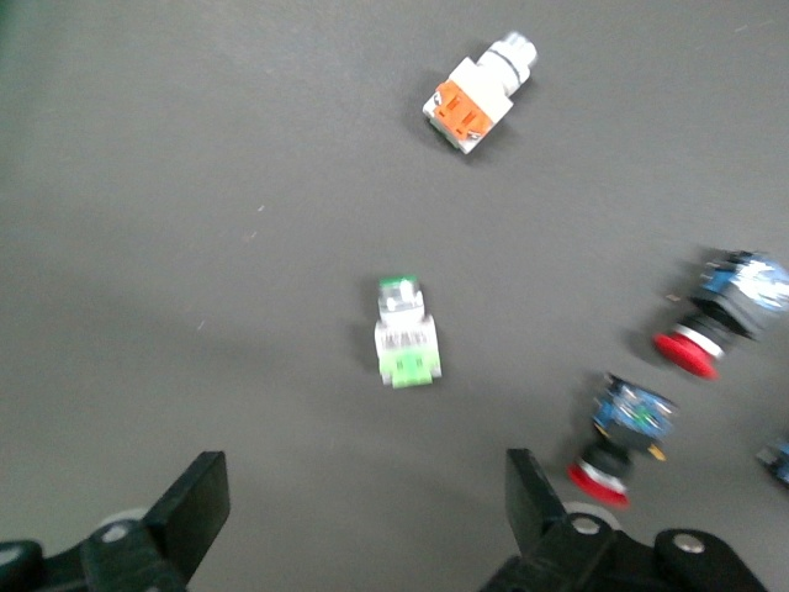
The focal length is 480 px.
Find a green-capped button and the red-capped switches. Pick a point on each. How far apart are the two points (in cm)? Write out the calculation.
Green-capped button: pixel (404, 337), depth ≈ 28.3 cm
Red-capped switches: pixel (623, 433), depth ≈ 29.2 cm
Difference across the image ≈ 14.7 cm
Depth difference = 29.2 - 28.3 = 0.9 cm
Straight-line distance = √(difference across the image² + depth difference²) = √(14.7² + 0.9²) = 14.7 cm
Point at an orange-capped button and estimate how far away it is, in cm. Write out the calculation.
Pixel: (482, 91)
Edges: (459, 64), (509, 109)
Apparent size = √((509 - 459)² + (109 - 64)²) = 67 px
Actual size ≈ 3.7 cm
Depth = focal length × actual size / apparent size = 480 × 3.7 / 67 = 26.5 cm
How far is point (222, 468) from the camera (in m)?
0.149
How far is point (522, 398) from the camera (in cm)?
32.0
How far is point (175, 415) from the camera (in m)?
0.321
